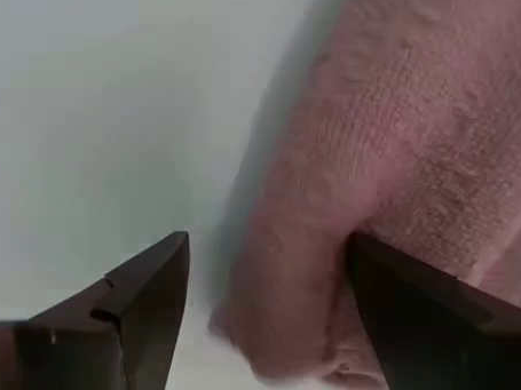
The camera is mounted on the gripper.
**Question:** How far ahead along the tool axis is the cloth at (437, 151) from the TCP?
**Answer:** 0.5 cm.

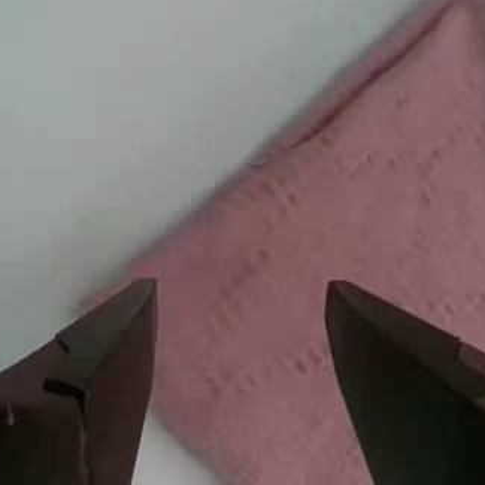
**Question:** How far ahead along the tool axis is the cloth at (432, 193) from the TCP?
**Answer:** 11.8 cm.

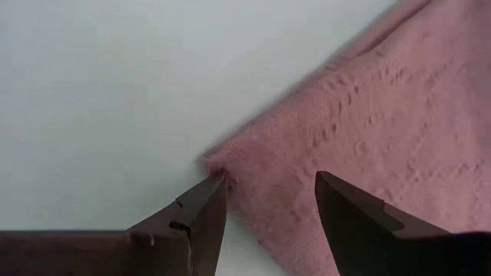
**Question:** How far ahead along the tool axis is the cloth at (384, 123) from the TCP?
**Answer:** 3.7 cm.

